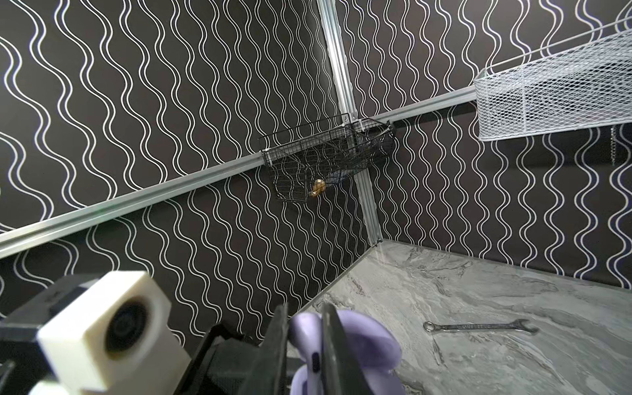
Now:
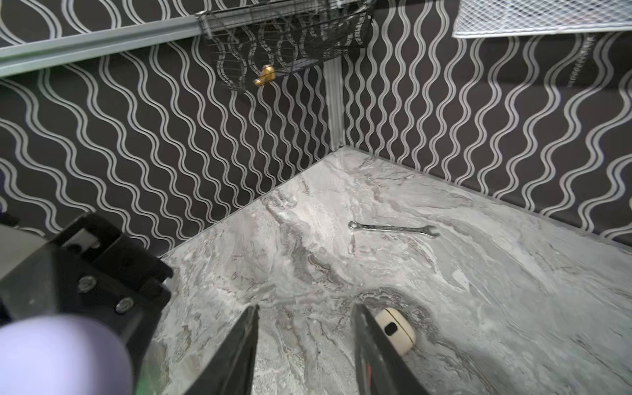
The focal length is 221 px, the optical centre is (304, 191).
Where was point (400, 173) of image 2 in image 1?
[455, 261]
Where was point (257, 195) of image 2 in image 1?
[304, 301]
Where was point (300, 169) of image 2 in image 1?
[343, 268]
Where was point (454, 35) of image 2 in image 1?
[480, 139]
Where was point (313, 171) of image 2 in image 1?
[361, 269]
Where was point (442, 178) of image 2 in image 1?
[504, 262]
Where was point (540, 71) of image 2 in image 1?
[566, 155]
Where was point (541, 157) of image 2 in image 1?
[610, 229]
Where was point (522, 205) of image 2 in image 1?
[616, 284]
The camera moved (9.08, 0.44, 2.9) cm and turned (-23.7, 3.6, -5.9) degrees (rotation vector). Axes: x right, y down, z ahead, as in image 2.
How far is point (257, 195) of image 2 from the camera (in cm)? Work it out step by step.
In image 1: (304, 301)
Lens distortion: small, but non-square pixels can throw off triangulation
Depth ≈ 70.3 cm
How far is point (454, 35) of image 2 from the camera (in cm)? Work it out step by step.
In image 1: (480, 139)
Lens distortion: small, but non-square pixels can throw off triangulation
Depth ≈ 34.2 cm
